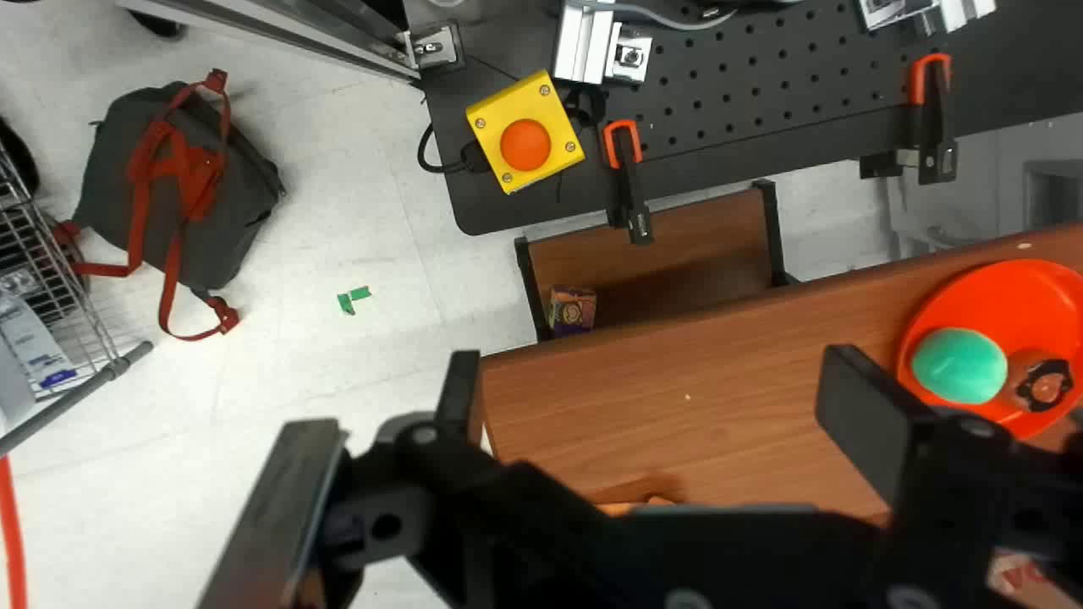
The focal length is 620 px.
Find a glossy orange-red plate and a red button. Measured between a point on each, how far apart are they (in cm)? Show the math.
Glossy orange-red plate: at (1010, 292), depth ~ 55.6 cm
Red button: at (524, 132), depth ~ 51.1 cm
Offset in the image plane ~ 45.3 cm
Depth offset = 55.6 - 51.1 = 4.5 cm
Straight-line distance = sqrt(offset in the image plane**2 + depth offset**2) = sqrt(45.3**2 + 4.5**2) = 45.5 cm
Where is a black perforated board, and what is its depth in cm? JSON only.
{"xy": [744, 75], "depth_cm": 52.4}
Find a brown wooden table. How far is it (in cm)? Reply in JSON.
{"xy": [677, 380], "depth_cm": 57.1}
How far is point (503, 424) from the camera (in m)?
0.576
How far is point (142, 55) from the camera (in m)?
1.121
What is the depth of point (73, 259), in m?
1.172
